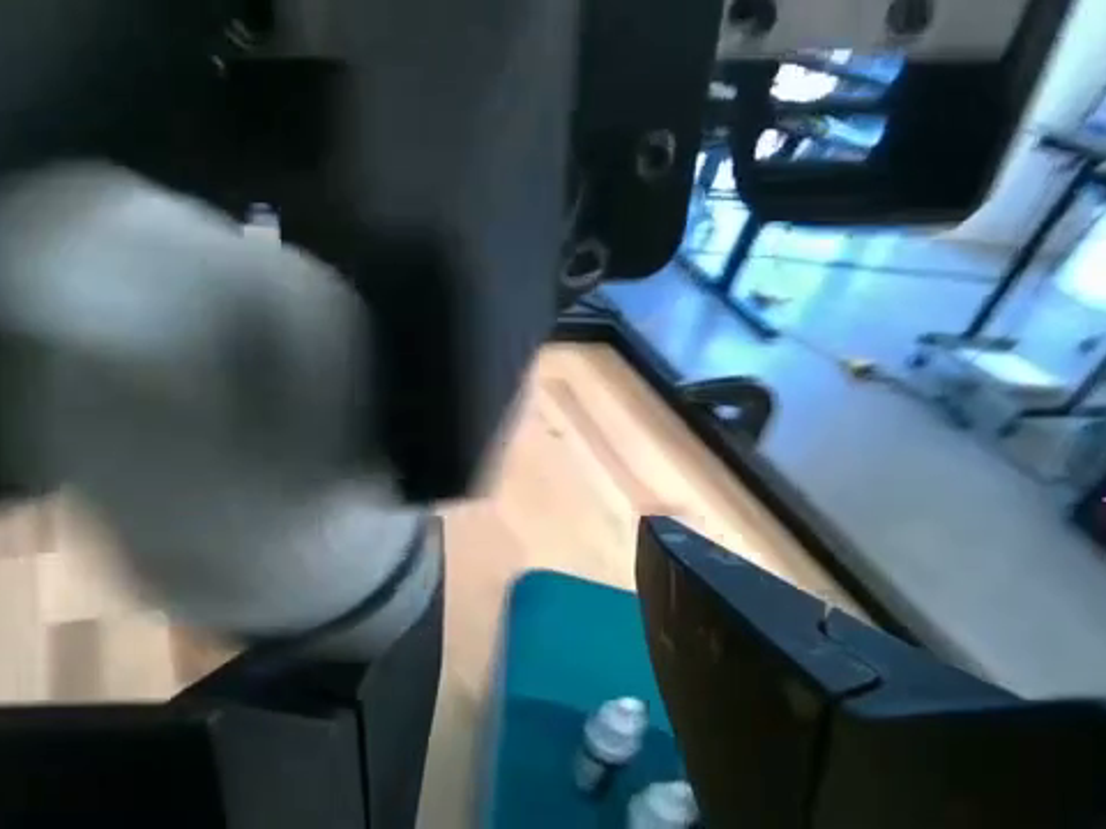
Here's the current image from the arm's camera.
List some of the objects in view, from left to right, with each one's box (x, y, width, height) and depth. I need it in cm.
- teal plastic bin: [479, 571, 205, 258], 31.3 cm
- small white bottle: [574, 698, 73, 99], 27.9 cm

